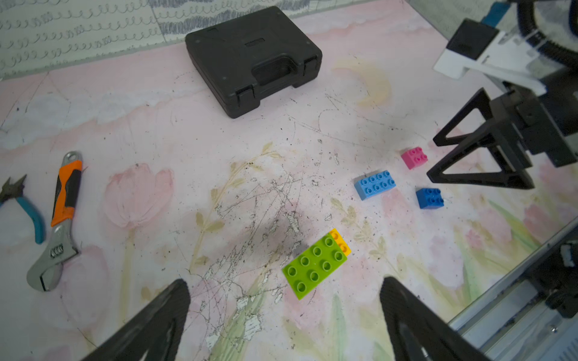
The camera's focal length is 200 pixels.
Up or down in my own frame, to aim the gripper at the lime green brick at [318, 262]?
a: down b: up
a: down
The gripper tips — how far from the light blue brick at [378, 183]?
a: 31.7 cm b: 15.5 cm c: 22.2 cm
a: 31.7 cm
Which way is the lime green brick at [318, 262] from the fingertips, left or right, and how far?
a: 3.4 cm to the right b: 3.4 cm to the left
a: 3.4 cm to the right
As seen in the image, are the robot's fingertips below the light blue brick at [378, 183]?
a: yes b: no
a: yes
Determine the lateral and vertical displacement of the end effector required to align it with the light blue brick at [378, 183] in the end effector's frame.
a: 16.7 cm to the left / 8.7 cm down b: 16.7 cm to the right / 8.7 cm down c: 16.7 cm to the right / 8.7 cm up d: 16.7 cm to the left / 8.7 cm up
b: 16.7 cm to the right / 8.7 cm down
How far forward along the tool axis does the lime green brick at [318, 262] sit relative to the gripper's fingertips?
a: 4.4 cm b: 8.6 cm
b: 8.6 cm
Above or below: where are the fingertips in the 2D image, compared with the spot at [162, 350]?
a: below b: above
b: above
